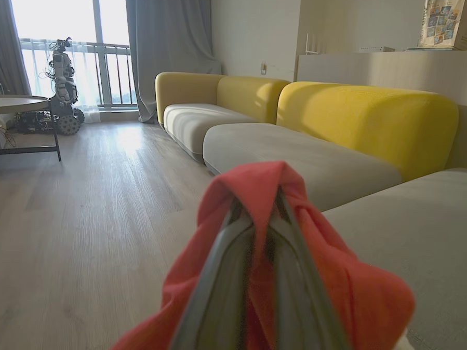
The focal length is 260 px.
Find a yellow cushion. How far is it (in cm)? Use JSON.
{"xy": [391, 123], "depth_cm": 116.8}
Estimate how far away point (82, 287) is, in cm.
81.4
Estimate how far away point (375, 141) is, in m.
1.24
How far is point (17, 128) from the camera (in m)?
2.52
